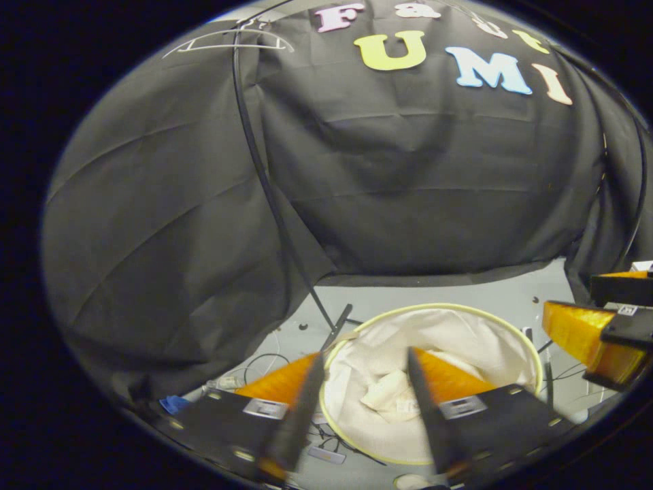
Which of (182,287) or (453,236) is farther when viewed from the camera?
(453,236)

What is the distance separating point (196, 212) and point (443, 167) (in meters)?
0.948

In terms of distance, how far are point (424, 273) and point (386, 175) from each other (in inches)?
25.61

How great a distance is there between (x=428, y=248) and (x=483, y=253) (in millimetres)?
298

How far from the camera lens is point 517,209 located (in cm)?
65.3

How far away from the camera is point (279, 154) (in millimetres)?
857

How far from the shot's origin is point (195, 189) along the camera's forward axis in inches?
26.89

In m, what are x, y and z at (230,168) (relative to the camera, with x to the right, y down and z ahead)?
(-0.400, -0.346, 0.776)

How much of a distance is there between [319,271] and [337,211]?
0.473 m

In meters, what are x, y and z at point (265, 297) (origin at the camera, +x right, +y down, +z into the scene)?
(-0.320, 0.302, 1.061)

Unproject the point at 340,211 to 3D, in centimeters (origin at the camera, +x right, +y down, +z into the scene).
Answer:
(6.1, -17.0, 97.5)

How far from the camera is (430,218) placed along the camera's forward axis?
2.790ft

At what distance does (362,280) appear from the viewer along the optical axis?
1.222m

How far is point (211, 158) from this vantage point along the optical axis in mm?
697

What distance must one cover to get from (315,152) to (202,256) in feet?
2.123

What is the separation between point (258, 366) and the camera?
986mm

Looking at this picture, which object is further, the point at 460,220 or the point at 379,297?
the point at 379,297

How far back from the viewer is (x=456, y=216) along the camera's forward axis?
0.800m

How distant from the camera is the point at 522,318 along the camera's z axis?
630mm

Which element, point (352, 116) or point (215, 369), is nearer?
point (352, 116)

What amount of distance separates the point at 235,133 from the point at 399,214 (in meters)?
0.812
